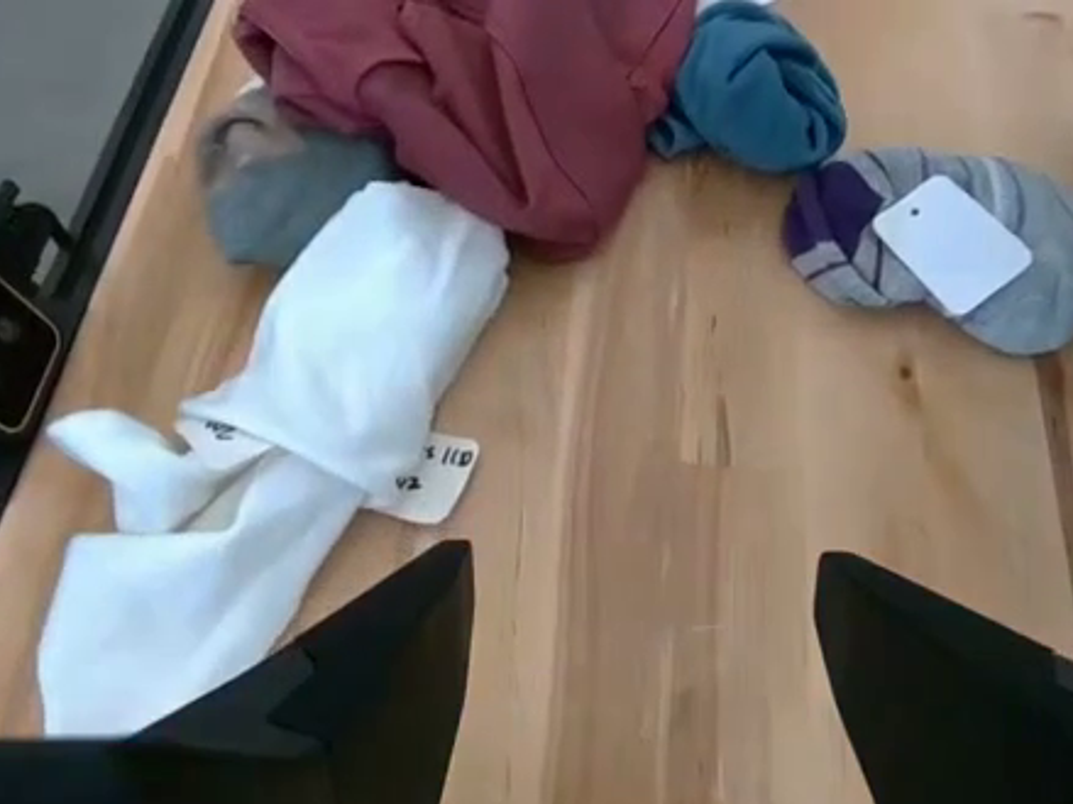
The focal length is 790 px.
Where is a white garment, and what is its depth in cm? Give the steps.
Pixel: (177, 590)
Opposite edges: (47, 625), (504, 277)
Size in pixels = √((504 - 47)² + (625 - 277)²) = 574 px
Physical size ≈ 18.1 cm
Depth = focal length · physical size / size in pixels = 790 · 18.1 / 574 = 24.9 cm
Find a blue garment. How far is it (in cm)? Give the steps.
Pixel: (754, 101)
Opposite edges: (678, 76), (838, 99)
Size in pixels = √((838 - 678)² + (99 - 76)²) = 162 px
Physical size ≈ 6.4 cm
Depth = focal length · physical size / size in pixels = 790 · 6.4 / 162 = 31.2 cm
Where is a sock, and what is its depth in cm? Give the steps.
Pixel: (287, 172)
Opposite edges: (230, 108), (322, 223)
Size in pixels = √((322 - 230)² + (223 - 108)²) = 147 px
Physical size ≈ 5.5 cm
Depth = focal length · physical size / size in pixels = 790 · 5.5 / 147 = 29.6 cm
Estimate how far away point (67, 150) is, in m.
1.278
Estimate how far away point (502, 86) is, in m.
0.284
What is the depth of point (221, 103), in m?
0.347
